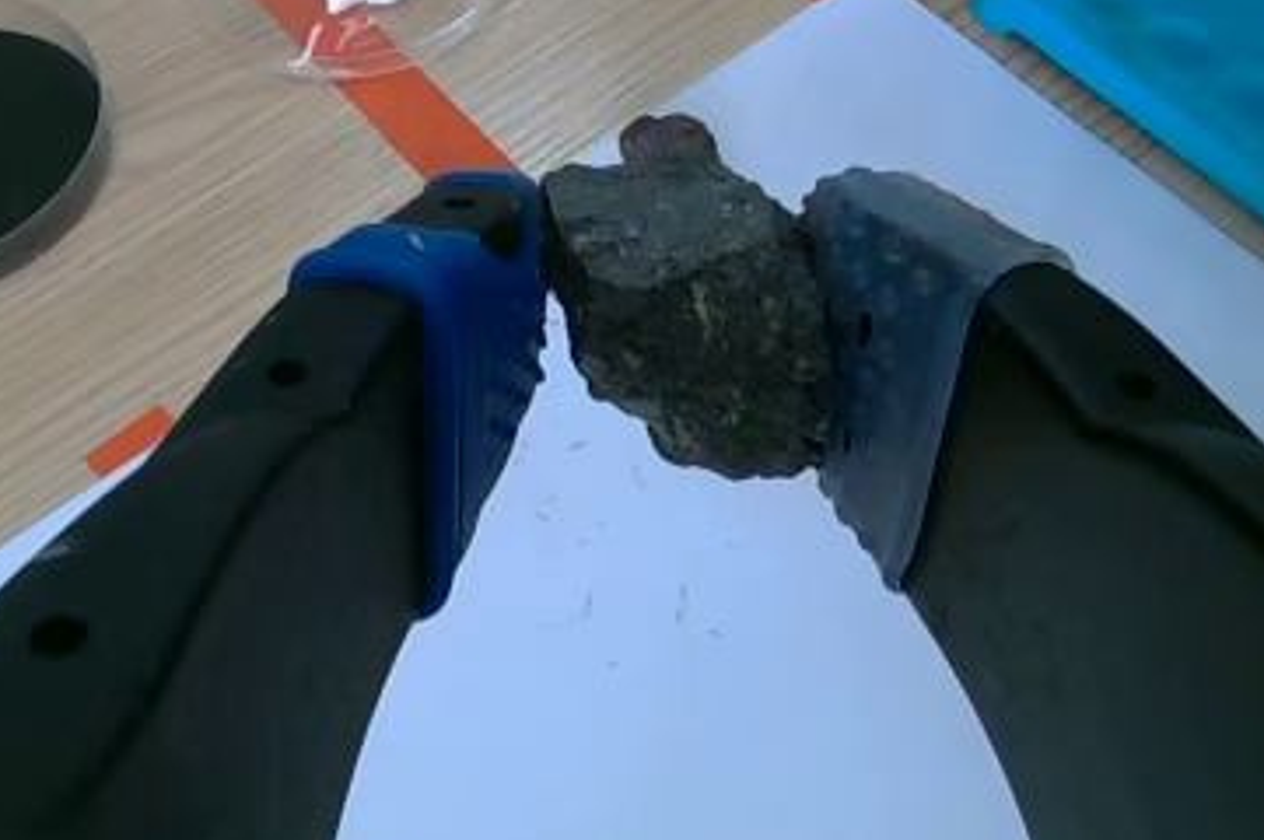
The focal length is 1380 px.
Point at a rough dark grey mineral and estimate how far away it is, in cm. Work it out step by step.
Pixel: (688, 292)
Edges: (573, 342), (810, 267)
Span in pixels = √((810 - 573)² + (342 - 267)²) = 249 px
Physical span ≈ 2.5 cm
Depth = focal length · physical span / span in pixels = 1380 · 2.5 / 249 = 13.9 cm
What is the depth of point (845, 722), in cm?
26.1
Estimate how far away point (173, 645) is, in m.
0.076
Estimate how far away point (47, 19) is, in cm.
36.4
